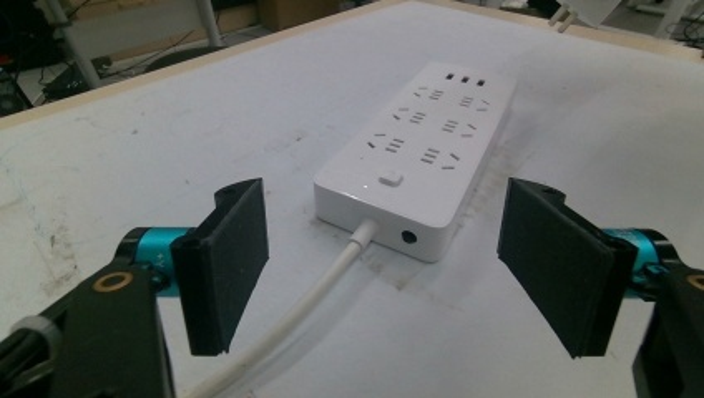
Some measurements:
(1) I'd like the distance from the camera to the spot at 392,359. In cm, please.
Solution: Approximately 16.8 centimeters.
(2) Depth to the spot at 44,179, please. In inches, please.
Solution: About 10.7 inches from the camera.
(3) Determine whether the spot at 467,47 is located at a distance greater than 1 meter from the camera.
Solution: no
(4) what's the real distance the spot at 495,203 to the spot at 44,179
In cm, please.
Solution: roughly 33.3 centimeters
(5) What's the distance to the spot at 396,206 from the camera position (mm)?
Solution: I'd estimate 201 millimeters.
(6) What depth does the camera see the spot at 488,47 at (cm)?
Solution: About 46.3 centimeters.
